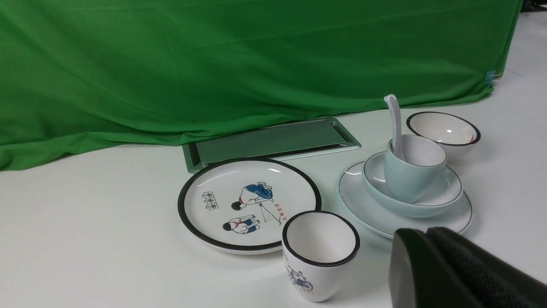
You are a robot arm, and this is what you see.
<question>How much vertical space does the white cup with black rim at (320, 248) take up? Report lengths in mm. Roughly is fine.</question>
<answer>78</answer>
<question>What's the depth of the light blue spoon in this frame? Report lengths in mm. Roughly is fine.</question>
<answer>495</answer>
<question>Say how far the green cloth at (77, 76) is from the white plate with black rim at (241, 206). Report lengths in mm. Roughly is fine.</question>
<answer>322</answer>
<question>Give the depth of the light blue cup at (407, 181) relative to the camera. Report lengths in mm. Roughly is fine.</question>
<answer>495</answer>
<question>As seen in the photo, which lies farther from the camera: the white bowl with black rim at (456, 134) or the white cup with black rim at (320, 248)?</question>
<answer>white bowl with black rim</answer>
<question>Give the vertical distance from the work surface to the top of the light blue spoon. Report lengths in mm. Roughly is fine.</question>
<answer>147</answer>
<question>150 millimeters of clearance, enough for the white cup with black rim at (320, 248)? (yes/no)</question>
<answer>yes</answer>
